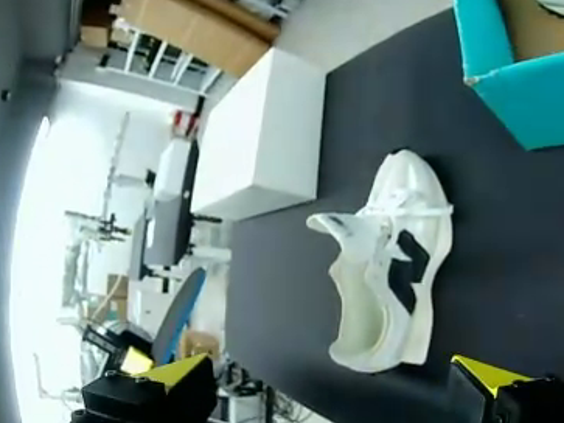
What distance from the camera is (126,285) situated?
3.938 m

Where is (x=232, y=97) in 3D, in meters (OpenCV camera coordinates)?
(-0.128, -0.283, 0.778)

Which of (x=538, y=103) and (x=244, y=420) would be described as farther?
(x=244, y=420)

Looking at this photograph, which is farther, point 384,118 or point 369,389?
point 384,118

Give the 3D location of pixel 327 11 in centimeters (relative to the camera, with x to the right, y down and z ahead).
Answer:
(31.1, -169.0, 238.9)

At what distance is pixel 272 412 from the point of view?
1868 millimetres

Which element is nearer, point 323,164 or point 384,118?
point 384,118

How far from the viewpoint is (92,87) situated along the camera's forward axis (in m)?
4.148

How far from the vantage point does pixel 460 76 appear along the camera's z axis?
396mm

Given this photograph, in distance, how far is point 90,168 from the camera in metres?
4.029

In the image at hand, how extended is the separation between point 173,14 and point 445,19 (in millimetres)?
3276

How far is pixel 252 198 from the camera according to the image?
25.89 inches

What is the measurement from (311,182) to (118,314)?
407.7cm

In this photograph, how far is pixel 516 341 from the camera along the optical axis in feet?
0.870

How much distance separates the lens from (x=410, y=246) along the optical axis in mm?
359

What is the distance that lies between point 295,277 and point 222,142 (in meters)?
0.356

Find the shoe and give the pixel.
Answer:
(386,277)

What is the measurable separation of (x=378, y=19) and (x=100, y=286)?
4.239m
